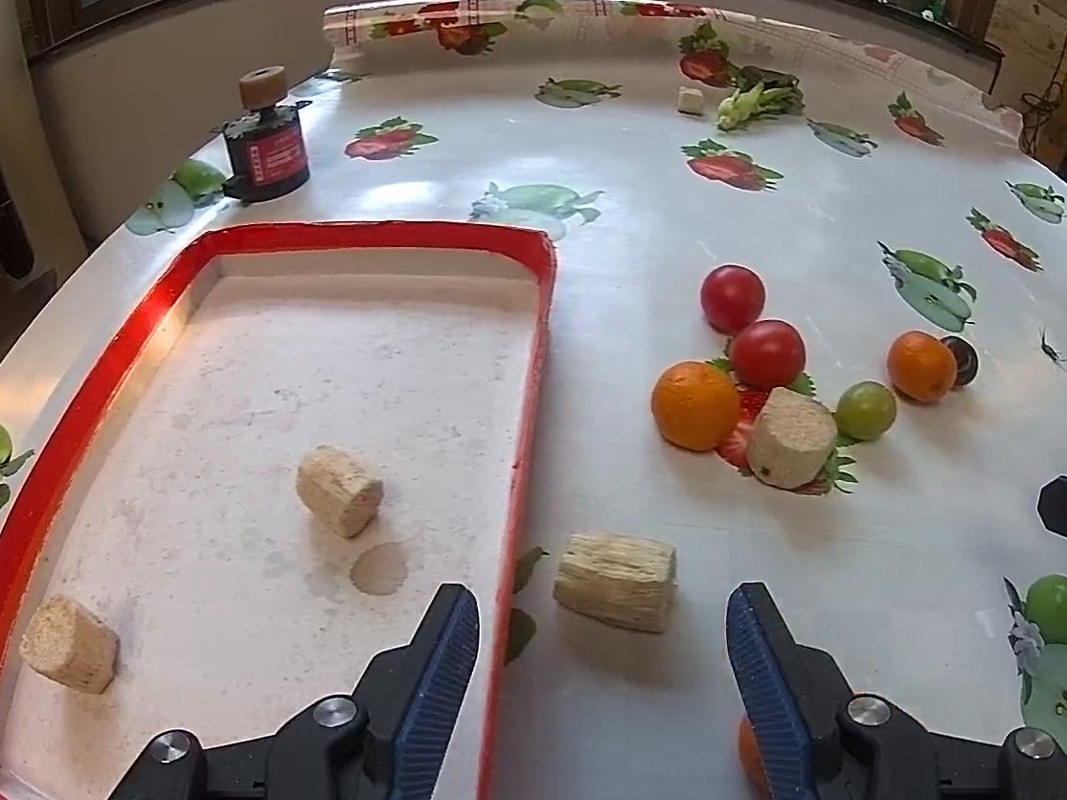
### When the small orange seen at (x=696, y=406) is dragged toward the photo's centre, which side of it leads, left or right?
Left.

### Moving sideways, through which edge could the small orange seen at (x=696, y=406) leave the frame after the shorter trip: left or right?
Right.

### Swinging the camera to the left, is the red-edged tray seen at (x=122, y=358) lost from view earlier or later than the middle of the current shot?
Later.

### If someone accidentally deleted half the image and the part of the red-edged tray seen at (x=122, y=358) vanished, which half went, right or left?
Left.

